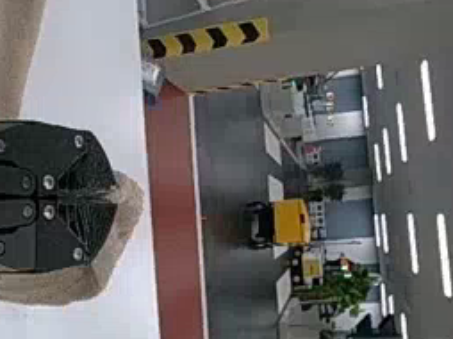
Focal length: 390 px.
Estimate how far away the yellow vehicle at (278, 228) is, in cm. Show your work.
Actual size ~ 50.2 cm
Endpoints: (277, 202), (280, 243)
Size in the image = sqrt((280 - 277)**2 + (243 - 202)**2) = 41 px
Depth = focal length * actual size / size in the image = 390 * 50.2 / 41 = 477.5 cm
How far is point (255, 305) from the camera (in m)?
4.873
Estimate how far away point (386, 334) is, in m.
6.033
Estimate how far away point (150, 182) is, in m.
2.397
